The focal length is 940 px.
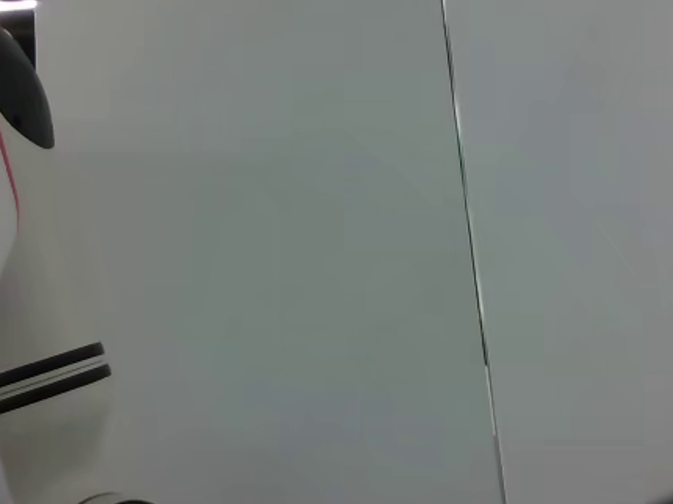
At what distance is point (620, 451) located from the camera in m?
0.86

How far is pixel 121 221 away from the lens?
0.94 m

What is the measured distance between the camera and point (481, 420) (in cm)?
87.9

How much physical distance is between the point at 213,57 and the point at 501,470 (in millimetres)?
501

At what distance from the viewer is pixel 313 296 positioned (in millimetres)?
914

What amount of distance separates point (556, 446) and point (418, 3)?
46.1cm

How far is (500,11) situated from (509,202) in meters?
0.20

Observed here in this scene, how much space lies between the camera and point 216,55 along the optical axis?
3.224ft

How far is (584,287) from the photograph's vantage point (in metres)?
0.89

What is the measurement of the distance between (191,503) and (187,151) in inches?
13.56

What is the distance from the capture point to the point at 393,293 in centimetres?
91.2

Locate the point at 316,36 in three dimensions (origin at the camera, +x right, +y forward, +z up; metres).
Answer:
(-0.020, 0.981, 0.220)

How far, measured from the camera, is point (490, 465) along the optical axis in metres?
0.87

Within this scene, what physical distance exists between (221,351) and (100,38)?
351 mm

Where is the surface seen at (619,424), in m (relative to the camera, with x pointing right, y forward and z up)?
(0.259, 0.863, -0.159)

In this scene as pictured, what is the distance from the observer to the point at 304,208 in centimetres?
93.8

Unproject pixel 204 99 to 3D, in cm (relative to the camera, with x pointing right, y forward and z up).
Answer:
(-13.4, 97.1, 15.4)

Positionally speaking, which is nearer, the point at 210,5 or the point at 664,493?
the point at 664,493

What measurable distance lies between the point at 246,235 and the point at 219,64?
7.22 inches
